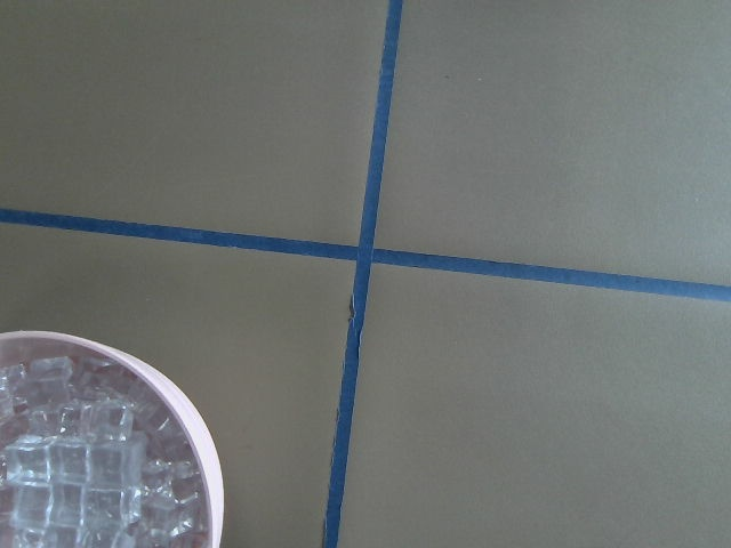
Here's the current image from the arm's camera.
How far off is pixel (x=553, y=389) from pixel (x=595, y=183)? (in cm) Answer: 14.5
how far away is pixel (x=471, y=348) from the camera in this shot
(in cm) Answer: 36.1
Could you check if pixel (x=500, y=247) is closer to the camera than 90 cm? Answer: yes
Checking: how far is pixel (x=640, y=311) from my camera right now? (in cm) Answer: 35.8
